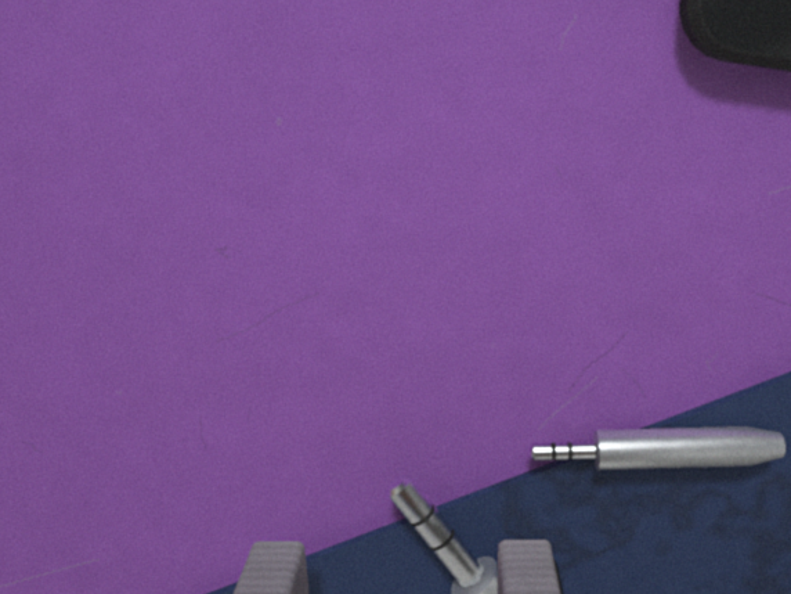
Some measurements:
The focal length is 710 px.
<question>lateral offset of the plug at (455, 555) from the gripper fingers?</question>
<answer>About 1.1 cm to the right, I think.</answer>
<question>Sideways and up-down adjustment to point the claw at the plug at (669, 447)?</question>
<answer>Go 5.6 cm to the right and 2.4 cm up.</answer>
<question>How far do I shift left or right to line up with the surface at (122, 213)?</question>
<answer>Close to 5.5 cm to the left.</answer>
<question>I'm trying to aim at the surface at (454, 456) — tell me the sideways and up/down shift.</question>
<answer>Approximately 1.1 cm to the right and 1.6 cm up.</answer>
